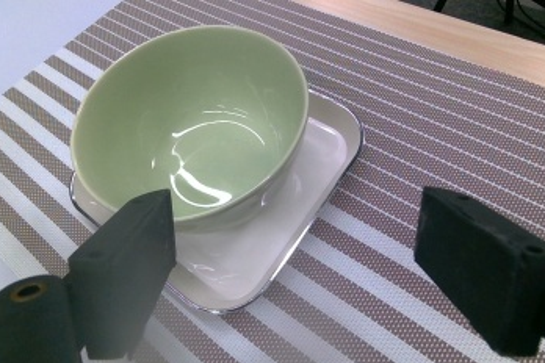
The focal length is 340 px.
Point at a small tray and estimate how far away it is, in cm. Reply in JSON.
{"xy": [232, 258], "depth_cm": 19.9}
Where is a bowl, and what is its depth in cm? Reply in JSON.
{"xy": [191, 119], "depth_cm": 22.8}
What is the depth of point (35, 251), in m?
0.219
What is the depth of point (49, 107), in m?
0.280
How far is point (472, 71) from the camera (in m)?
0.244
